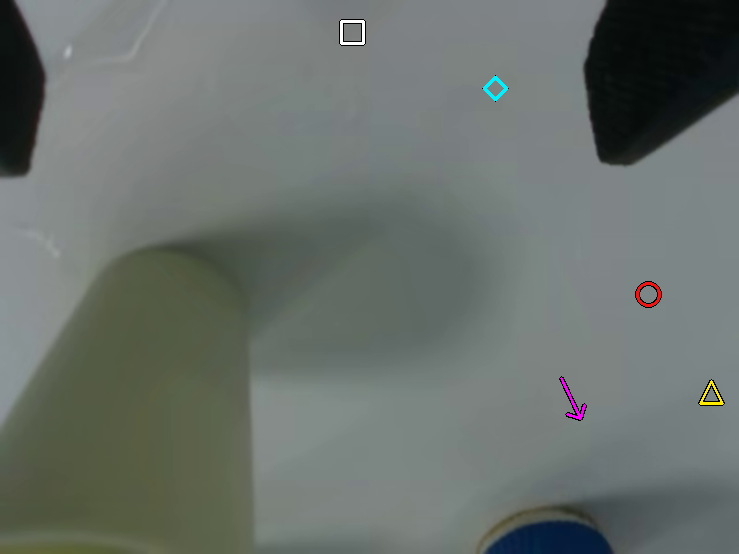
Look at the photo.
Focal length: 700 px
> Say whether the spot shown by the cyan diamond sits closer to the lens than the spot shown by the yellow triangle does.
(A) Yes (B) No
(A)
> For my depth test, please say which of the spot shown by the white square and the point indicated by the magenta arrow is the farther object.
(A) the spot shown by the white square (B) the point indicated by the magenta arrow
(B)
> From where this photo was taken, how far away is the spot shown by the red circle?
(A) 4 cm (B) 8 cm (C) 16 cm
(C)
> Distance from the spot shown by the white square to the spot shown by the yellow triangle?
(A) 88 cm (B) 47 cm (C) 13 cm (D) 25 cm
(C)
